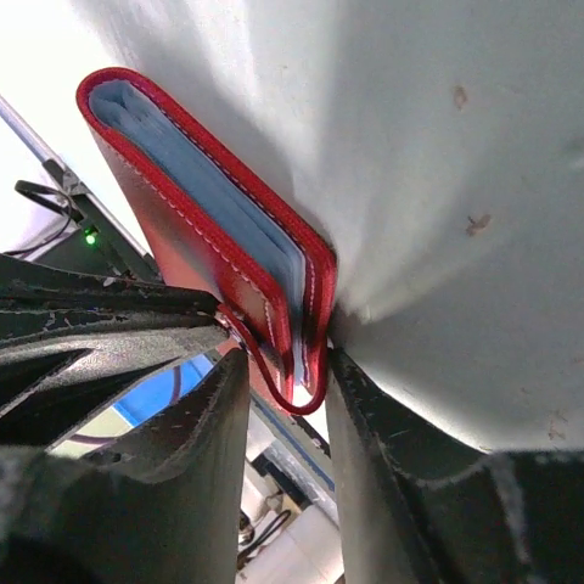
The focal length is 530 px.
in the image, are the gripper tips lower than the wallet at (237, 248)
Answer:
Yes.
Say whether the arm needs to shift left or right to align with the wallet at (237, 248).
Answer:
Left.
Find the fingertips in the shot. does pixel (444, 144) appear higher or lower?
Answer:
Higher.
